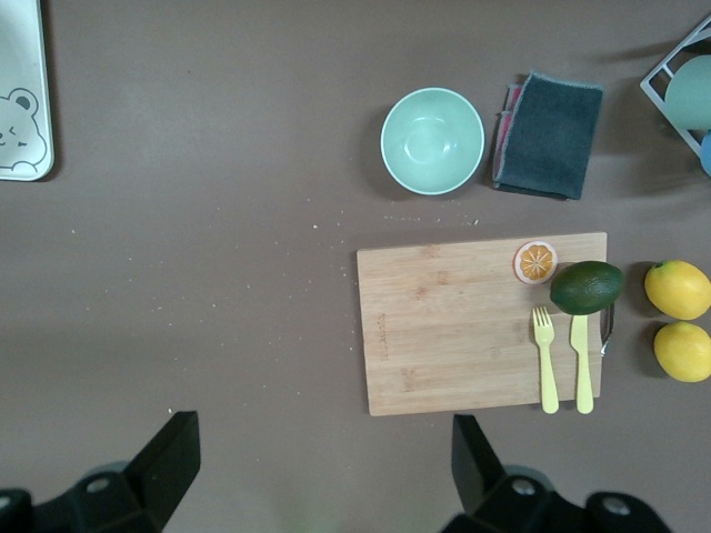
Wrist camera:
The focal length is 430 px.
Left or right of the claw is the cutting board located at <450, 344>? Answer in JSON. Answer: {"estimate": "right"}
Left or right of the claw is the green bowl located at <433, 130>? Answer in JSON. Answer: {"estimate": "right"}
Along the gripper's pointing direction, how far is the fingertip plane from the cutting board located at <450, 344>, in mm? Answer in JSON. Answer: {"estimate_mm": 411}
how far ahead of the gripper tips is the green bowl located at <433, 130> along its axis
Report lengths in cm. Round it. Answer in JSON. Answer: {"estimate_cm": 39}
